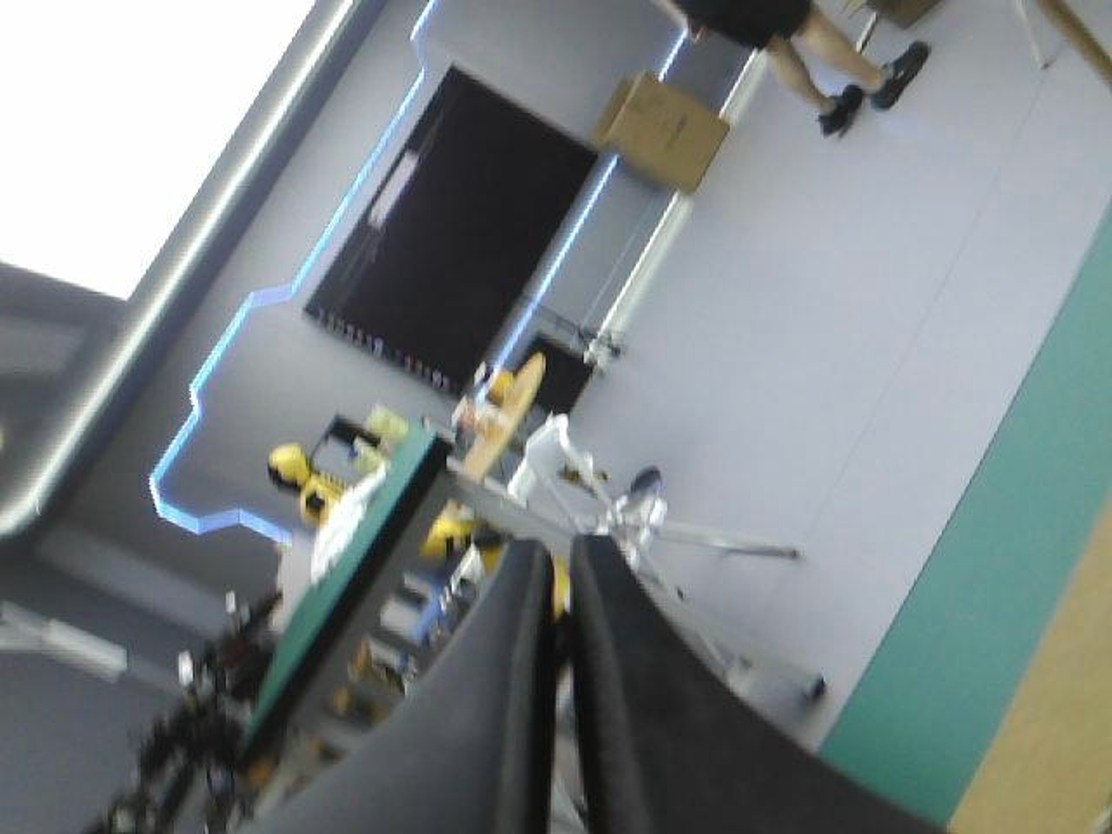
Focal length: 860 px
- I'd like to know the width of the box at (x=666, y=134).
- Looks like 0.81m.
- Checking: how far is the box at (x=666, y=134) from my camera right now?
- The box at (x=666, y=134) sits about 5.91m away.
